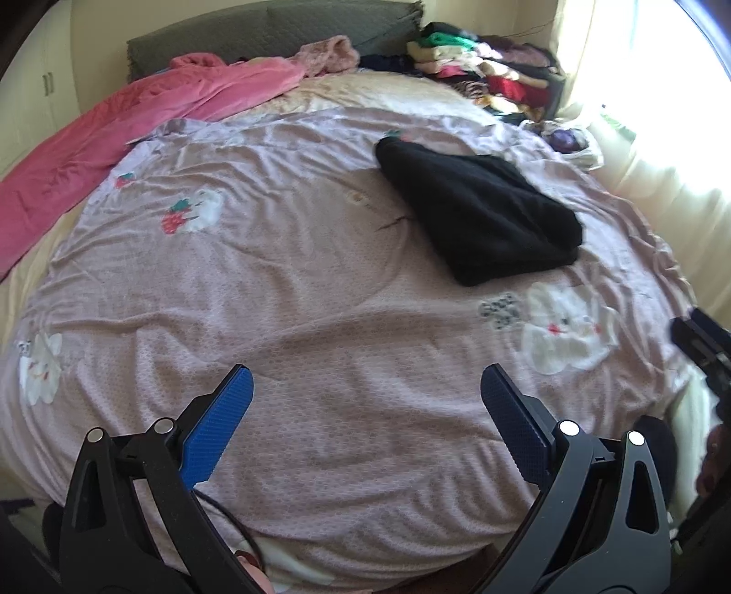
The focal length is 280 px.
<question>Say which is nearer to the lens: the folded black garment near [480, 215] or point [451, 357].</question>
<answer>point [451, 357]</answer>
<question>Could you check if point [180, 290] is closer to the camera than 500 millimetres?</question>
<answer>yes</answer>
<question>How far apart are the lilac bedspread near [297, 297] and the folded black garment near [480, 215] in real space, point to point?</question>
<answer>178 millimetres</answer>
